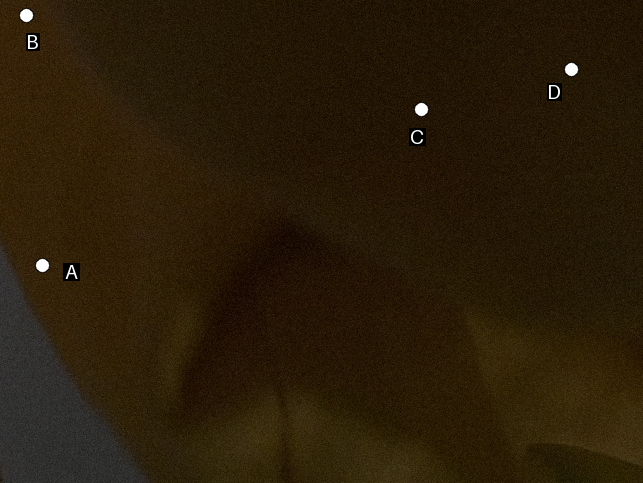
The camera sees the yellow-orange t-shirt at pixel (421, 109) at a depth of 10.5 cm.
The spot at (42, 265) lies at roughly 11.5 cm from the camera.
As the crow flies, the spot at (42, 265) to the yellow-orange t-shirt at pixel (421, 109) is 5.7 cm.
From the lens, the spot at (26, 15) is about 10.5 cm away.
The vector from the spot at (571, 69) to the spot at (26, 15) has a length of 7.1 cm.
